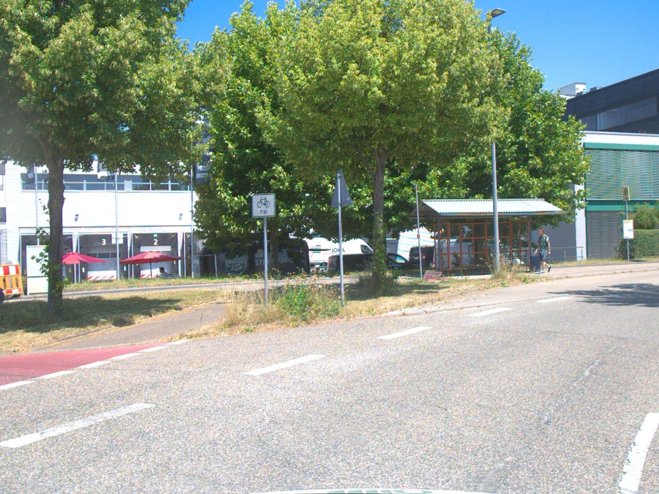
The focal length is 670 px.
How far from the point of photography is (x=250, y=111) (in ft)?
80.6

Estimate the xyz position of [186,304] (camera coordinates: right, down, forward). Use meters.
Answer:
(-3.66, 1.39, 17.15)

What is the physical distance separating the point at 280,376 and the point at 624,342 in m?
5.20

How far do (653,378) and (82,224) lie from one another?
48.1m

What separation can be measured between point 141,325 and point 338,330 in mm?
5083

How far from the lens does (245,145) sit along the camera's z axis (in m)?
25.0

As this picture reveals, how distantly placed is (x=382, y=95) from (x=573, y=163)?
56.1 ft

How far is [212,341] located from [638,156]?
114 feet

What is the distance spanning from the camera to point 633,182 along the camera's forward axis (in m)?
38.2

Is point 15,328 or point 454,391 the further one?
point 15,328

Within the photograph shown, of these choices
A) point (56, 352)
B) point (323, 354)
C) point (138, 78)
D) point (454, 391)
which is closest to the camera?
point (454, 391)

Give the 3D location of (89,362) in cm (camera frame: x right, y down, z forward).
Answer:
(-348, 160, 974)

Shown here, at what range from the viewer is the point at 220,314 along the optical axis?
49.9 ft

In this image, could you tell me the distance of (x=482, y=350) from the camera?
910 cm

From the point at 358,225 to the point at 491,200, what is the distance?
223 inches

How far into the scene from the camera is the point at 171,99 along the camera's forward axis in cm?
1306

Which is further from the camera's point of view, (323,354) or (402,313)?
(402,313)

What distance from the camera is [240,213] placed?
2615 centimetres

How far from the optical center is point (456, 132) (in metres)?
17.0

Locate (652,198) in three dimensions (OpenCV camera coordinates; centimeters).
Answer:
(1902, -272, 3871)

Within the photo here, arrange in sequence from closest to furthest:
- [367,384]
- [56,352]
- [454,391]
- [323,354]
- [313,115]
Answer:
[454,391] → [367,384] → [323,354] → [56,352] → [313,115]

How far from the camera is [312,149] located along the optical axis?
16204mm

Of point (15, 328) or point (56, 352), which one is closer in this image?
point (56, 352)
